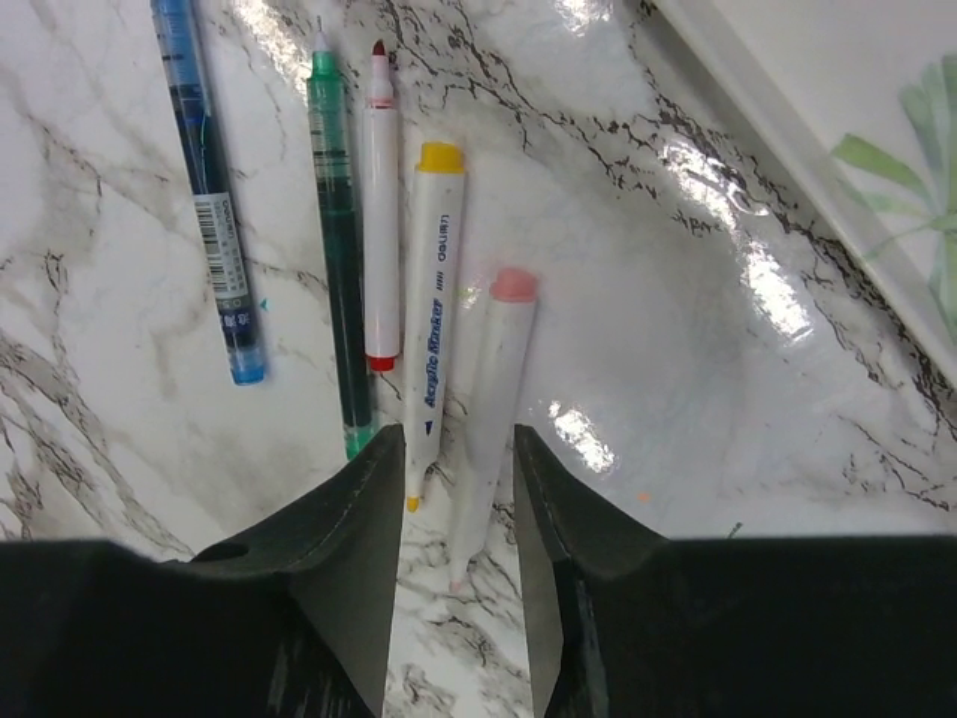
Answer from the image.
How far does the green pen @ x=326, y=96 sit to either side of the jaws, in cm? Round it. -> Around 3 cm left.
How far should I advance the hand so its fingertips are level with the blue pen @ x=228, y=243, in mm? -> Around 54 mm to go.
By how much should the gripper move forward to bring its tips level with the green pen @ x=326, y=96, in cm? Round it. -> Roughly 7 cm ahead of the tips.
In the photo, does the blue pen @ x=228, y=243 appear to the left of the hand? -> yes
